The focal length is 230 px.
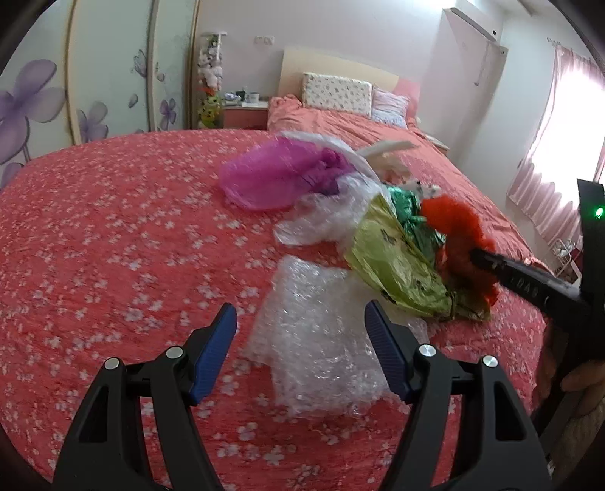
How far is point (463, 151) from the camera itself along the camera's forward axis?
2.530 meters

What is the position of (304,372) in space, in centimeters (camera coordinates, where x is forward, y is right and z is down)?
(12.6, 0.2, 7.6)

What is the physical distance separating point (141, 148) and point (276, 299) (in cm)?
38.0

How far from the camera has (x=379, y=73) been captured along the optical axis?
70.20 inches

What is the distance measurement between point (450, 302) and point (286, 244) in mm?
153

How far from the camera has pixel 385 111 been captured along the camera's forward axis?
1924 mm

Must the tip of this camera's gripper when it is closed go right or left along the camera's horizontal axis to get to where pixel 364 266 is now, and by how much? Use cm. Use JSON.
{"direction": "right", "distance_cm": 4.0}

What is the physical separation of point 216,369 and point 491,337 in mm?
250

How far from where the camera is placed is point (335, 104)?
180.3cm

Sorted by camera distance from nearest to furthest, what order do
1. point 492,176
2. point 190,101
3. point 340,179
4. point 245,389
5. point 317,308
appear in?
point 245,389 → point 317,308 → point 340,179 → point 190,101 → point 492,176

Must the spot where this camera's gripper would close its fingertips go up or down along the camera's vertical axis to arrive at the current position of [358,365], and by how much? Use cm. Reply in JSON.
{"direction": "down", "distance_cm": 4.0}

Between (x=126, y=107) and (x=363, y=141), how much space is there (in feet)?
4.939

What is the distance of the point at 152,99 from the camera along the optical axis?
3.595ft

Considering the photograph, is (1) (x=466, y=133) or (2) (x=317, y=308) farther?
(1) (x=466, y=133)

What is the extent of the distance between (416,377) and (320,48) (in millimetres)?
2513

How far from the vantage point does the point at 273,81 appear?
185.1cm

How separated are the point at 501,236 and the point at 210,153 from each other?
122.9cm

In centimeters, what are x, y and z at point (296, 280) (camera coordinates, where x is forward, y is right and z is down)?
(17.4, -0.4, 2.6)

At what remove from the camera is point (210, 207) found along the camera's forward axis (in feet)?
0.759

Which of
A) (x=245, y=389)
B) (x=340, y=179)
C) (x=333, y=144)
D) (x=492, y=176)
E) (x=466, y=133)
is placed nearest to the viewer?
(x=245, y=389)

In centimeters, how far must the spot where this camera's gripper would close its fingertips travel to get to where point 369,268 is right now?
5.1

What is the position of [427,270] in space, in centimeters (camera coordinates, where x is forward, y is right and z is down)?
(16.9, 10.1, 2.0)

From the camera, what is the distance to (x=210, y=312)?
150mm

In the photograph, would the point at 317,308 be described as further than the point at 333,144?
No

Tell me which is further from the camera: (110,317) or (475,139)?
(475,139)

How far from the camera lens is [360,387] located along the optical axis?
123 mm

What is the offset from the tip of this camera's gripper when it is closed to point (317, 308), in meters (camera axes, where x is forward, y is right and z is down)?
(0.026, 0.011, 0.008)
